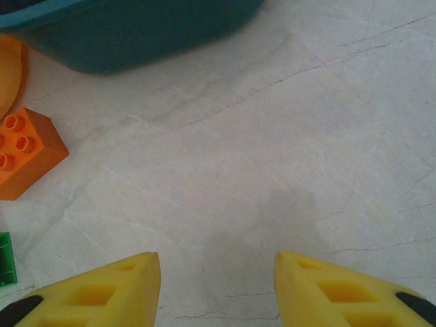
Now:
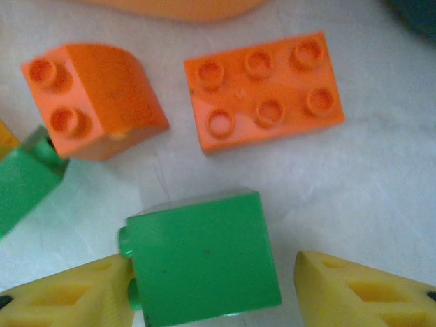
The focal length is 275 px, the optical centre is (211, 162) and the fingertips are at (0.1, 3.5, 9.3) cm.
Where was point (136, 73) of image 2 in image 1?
out of view
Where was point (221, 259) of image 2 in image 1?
out of view
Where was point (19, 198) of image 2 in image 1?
out of view
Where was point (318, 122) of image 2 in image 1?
[34, 153]
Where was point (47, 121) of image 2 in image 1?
out of view
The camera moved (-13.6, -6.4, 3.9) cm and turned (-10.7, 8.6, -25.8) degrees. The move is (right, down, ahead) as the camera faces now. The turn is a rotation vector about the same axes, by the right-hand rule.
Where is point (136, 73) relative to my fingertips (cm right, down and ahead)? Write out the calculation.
Match in image 1: out of view, so can't triangulate
Depth by eye ≈ 10.0 cm
Right of the camera = (x - centre x) · depth / focal length = (136 - 211) · 10.0 / 275 = -2.7 cm
Down from the camera = (y - centre y) · depth / focal length = (73 - 162) · 10.0 / 275 = -3.2 cm
Offset = (right, down, depth) - fingertips = (-2.7, -3.2, 10.0) - (0.1, 3.5, 9.3) = (-2.8, -6.7, 0.7) cm
If I closed now, would that point be between the fingertips? no
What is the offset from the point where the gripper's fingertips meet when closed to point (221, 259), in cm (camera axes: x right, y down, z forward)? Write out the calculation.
Match in image 1: out of view, so can't triangulate
Depth by eye ≈ 7.4 cm
Right of the camera = (x - centre x) · depth / focal length = (221 - 211) · 7.4 / 275 = 0.3 cm
Down from the camera = (y - centre y) · depth / focal length = (259 - 162) · 7.4 / 275 = 2.6 cm
Offset = (right, down, depth) - fingertips = (0.3, 2.6, 7.4) - (0.1, 3.5, 9.3) = (0.2, -0.9, -1.9) cm
If I closed now, would that point be between the fingertips? maybe
